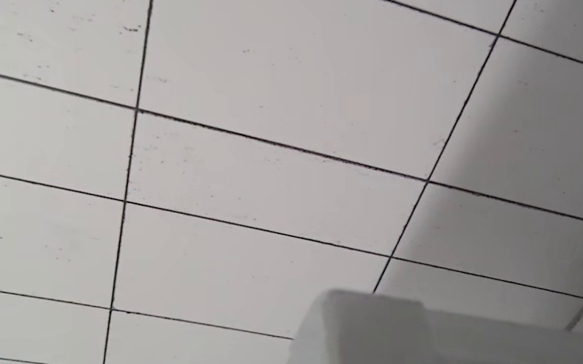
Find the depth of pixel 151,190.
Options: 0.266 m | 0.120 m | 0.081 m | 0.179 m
0.266 m
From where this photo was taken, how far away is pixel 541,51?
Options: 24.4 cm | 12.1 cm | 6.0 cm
24.4 cm
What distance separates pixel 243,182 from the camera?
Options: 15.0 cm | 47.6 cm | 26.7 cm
26.7 cm
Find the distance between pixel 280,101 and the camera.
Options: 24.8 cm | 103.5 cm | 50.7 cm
24.8 cm
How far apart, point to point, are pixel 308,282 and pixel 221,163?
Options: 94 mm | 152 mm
94 mm
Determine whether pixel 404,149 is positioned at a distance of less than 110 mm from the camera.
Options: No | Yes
No
